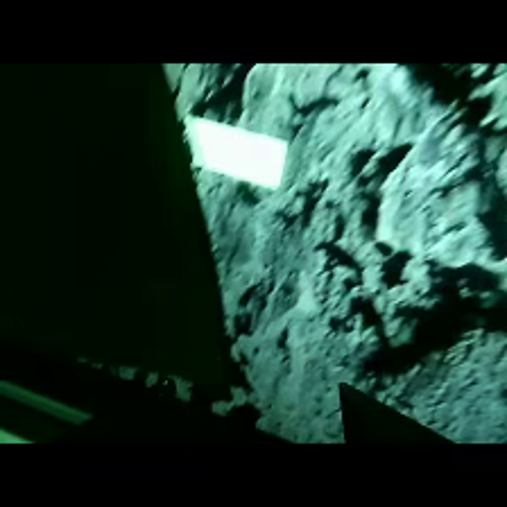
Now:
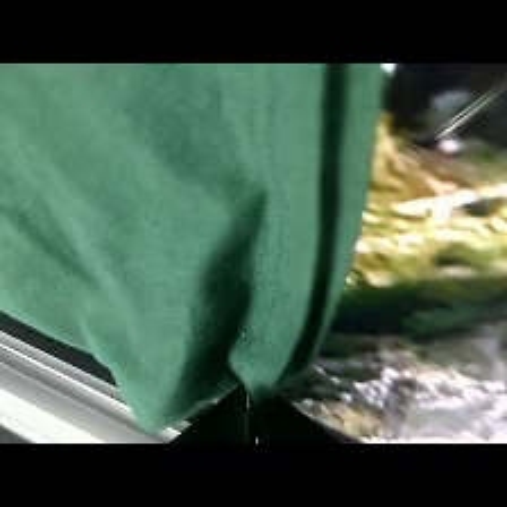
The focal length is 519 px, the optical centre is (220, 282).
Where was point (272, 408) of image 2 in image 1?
on the gripper
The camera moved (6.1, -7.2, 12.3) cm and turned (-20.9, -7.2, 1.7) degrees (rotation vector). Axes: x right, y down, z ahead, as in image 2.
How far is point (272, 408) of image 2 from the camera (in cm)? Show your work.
In image 1: it moves with the camera, so can't triangulate
Depth ≈ 16.1 cm
